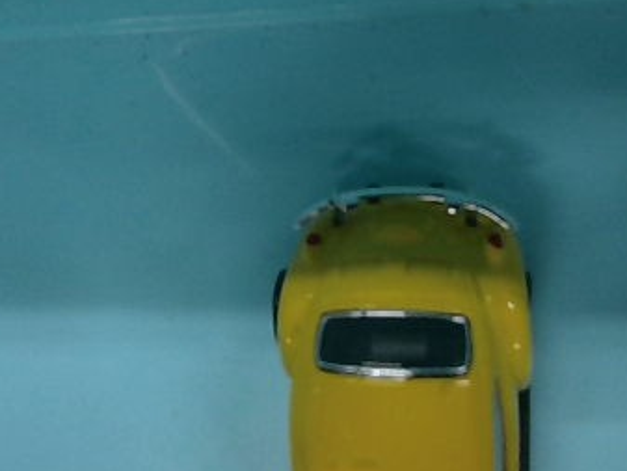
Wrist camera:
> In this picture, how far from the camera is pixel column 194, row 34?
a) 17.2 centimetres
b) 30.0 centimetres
a) 17.2 centimetres
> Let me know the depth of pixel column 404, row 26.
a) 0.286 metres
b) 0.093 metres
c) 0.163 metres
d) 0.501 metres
c) 0.163 metres
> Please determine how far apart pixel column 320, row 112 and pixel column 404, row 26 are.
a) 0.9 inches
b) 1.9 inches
a) 0.9 inches
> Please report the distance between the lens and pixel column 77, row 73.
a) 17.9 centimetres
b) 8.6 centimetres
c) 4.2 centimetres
a) 17.9 centimetres
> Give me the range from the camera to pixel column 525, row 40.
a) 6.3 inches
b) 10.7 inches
a) 6.3 inches
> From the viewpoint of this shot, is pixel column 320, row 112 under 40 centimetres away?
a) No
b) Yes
b) Yes
